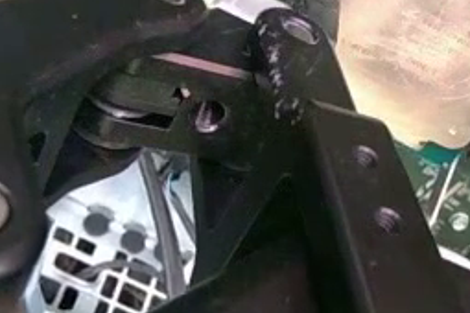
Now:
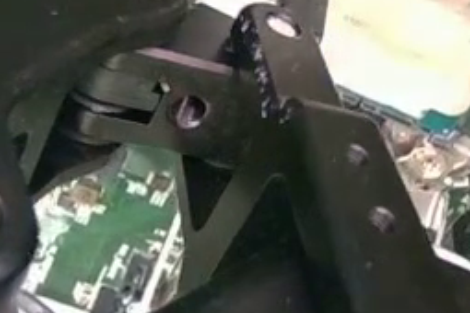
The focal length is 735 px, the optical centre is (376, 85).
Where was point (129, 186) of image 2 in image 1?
hidden
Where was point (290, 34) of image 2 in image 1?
moved
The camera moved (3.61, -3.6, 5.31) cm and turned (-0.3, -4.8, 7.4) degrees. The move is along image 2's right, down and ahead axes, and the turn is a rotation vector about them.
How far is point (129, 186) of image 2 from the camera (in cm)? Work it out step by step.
Same point in image 1: hidden, so can't triangulate
Estimated depth ≈ 19.4 cm
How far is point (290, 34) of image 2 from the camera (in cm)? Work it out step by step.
Same point in image 1: it moved, so can't triangulate
Estimated depth ≈ 11.2 cm
